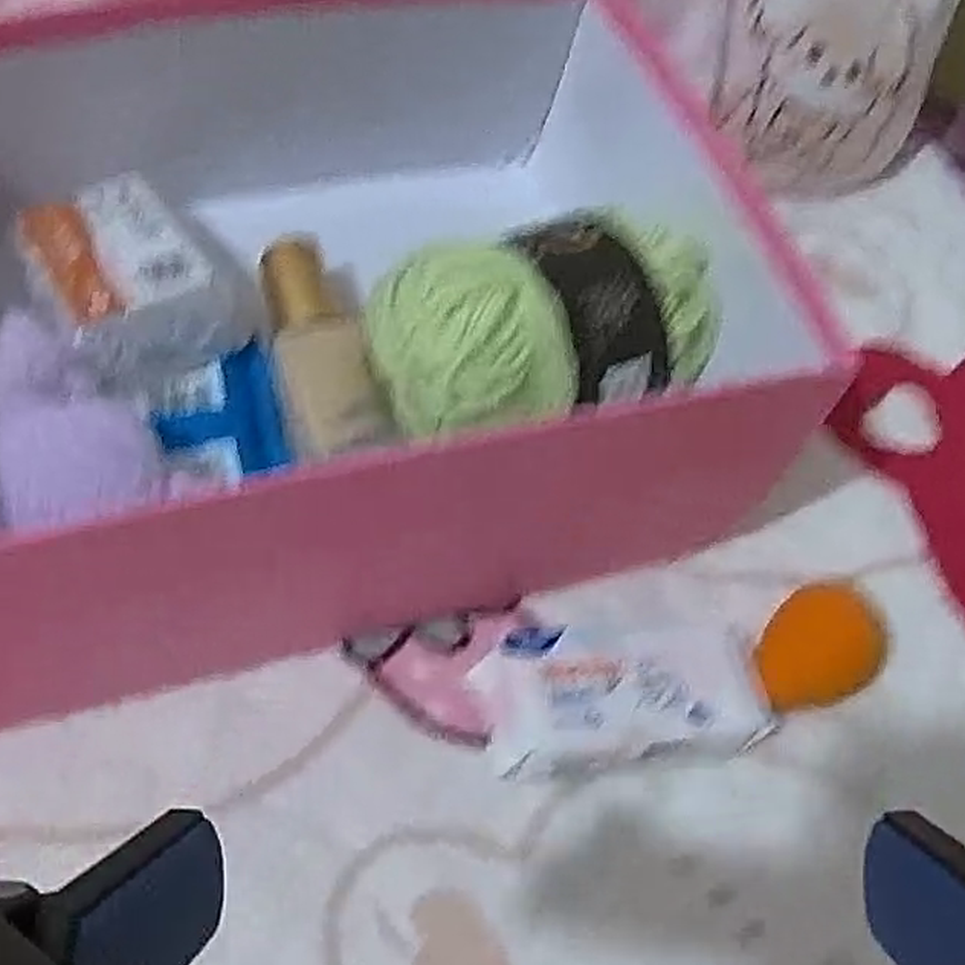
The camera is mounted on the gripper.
### Which direction, right or left, in the image should the white tissue pack at pixel (619, 695) be carried to place it onto the small orange-and-white packet at pixel (124, 245)?
left

### If this photo were flipped vertically, which side would the small orange-and-white packet at pixel (124, 245) be on, right or left?
left

### Panning which way, left or right, would bring the beige bottle at pixel (322, 351) through the centre of the view before it exits?
left

### To carry the orange ball at pixel (810, 649) over to the beige bottle at pixel (322, 351), should the arm head toward the right side of the frame?
no

